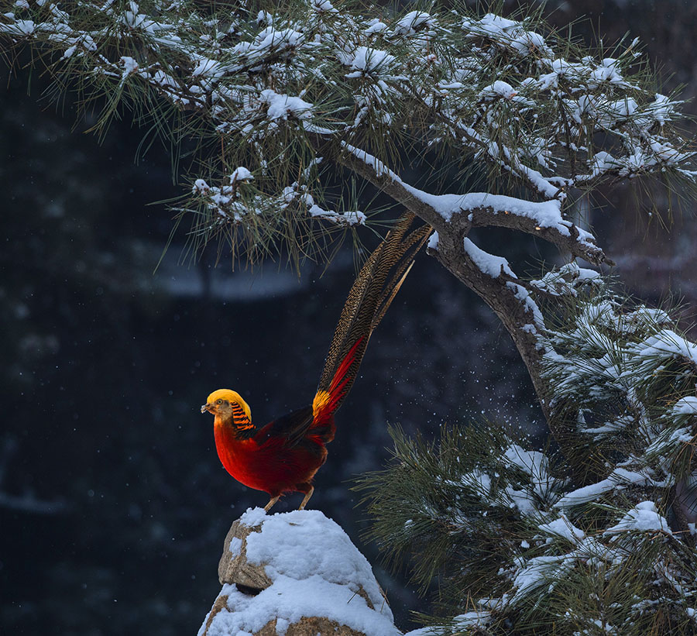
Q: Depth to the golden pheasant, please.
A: around 2.85 m
